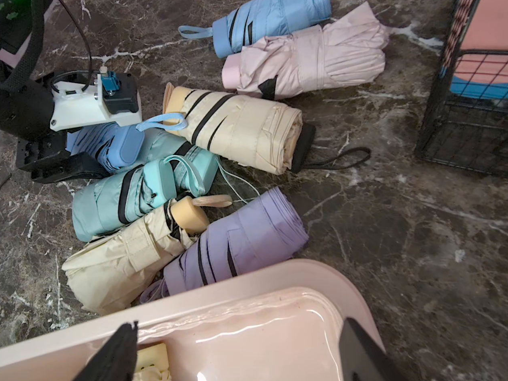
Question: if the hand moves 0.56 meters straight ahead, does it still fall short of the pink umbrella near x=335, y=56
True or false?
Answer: False

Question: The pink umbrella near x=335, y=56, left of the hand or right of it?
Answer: right

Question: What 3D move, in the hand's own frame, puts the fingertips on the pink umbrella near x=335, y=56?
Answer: 0.111 meters right, 0.074 meters up and 0.250 meters forward

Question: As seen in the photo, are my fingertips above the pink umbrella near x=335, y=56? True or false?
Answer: False

